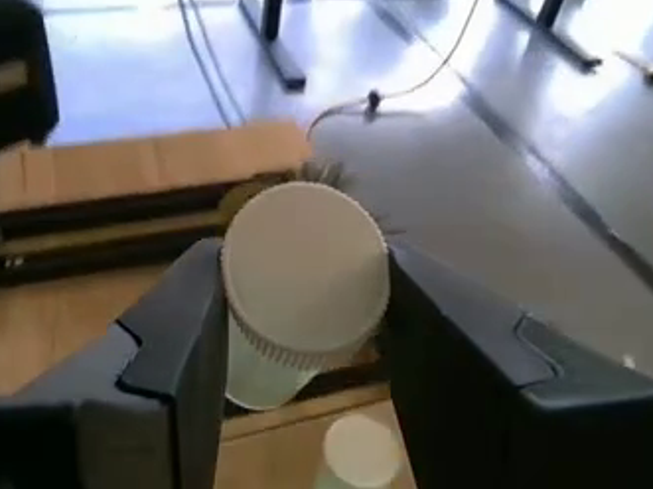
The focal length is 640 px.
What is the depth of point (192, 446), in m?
0.068
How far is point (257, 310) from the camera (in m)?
0.090
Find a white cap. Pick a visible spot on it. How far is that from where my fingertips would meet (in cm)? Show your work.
Where the fingertips would meet: pixel (306, 264), depth: about 10.9 cm
White cap: pixel (304, 261), depth: about 9.4 cm
Ahead = object depth - fingertip depth = 9.4 - 10.9 = -1.5 cm
Right of the fingertips: about -0.2 cm
Down from the fingertips: about -0.3 cm
Straight-line distance = sqrt(ahead^2 + right^2 + down^2) = sqrt((-1.5)^2 + (-0.2)^2 + (-0.3)^2) = 1.5 cm
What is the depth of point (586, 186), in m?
2.131
